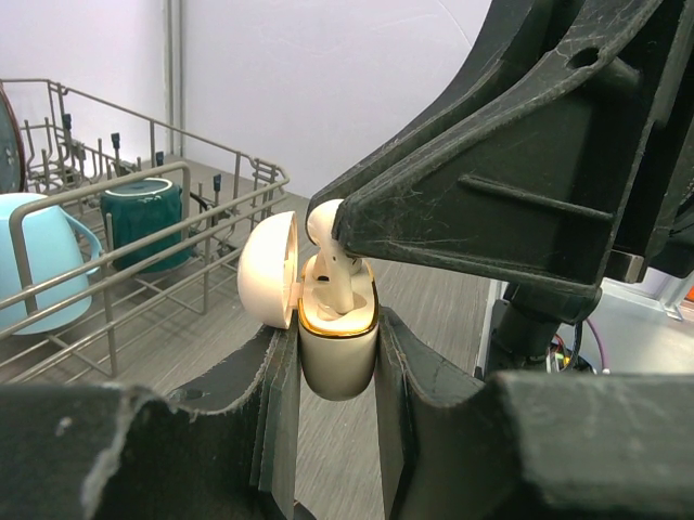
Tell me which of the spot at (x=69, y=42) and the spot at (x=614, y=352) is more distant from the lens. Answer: spot at (x=69, y=42)
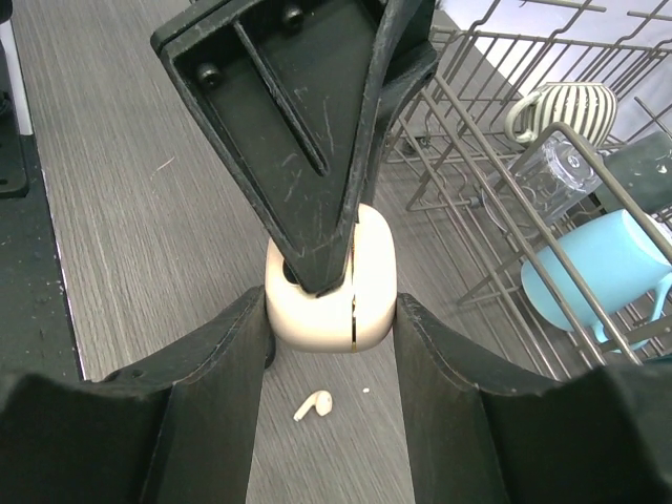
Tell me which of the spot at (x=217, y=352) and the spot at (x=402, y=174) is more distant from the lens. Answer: spot at (x=402, y=174)
